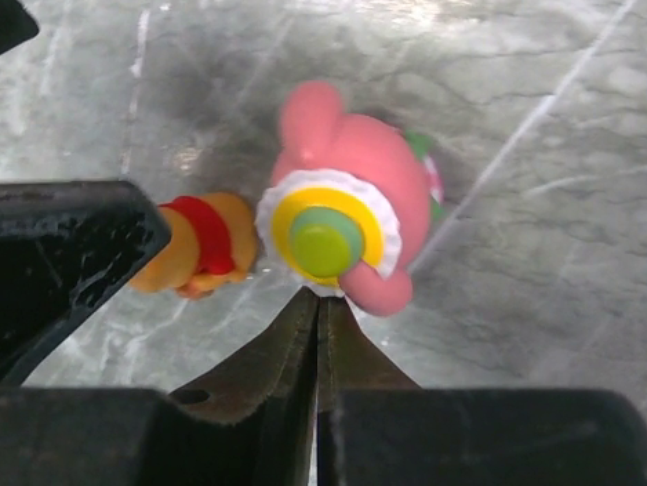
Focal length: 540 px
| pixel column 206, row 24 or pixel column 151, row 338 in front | Pixel column 206, row 24 |
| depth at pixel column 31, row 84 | 21 cm |
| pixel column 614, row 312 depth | 15 cm |
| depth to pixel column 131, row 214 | 8 cm |
